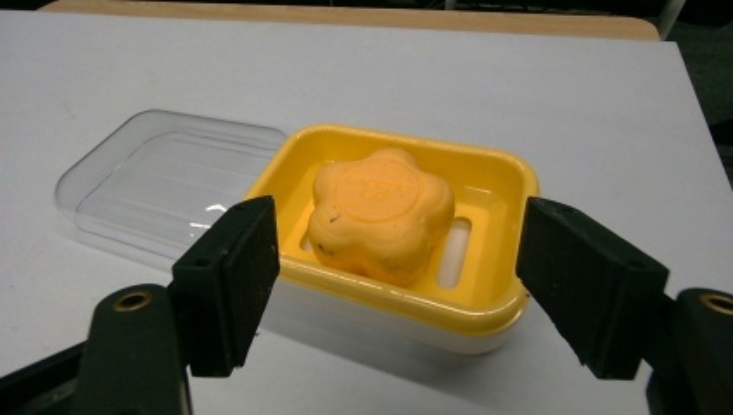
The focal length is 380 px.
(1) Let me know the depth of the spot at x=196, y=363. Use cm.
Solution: The camera is separated from the spot at x=196, y=363 by 6.8 centimeters.
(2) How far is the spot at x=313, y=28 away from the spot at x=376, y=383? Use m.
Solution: Straight-line distance, the spot at x=313, y=28 to the spot at x=376, y=383: 0.337 meters.
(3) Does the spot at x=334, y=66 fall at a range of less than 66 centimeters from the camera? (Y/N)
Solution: Y
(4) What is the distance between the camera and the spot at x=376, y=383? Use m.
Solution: From the lens, the spot at x=376, y=383 is about 0.153 meters away.
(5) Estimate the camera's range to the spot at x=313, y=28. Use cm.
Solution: The distance from the camera to the spot at x=313, y=28 is 37.2 centimeters.
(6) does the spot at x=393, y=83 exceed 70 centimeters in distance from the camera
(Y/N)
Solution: N
